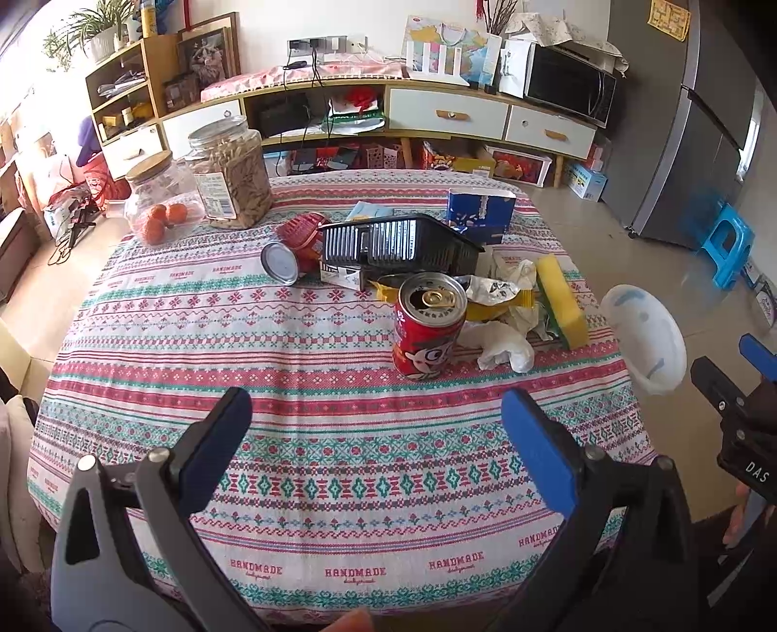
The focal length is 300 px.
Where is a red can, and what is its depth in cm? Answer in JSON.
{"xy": [428, 327], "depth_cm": 19.0}
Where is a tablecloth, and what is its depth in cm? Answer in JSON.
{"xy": [316, 340], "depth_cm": 27.8}
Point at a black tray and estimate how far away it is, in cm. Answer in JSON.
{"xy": [398, 240], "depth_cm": 19.8}
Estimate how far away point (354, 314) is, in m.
0.30
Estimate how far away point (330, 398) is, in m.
0.24
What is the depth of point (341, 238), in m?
0.23
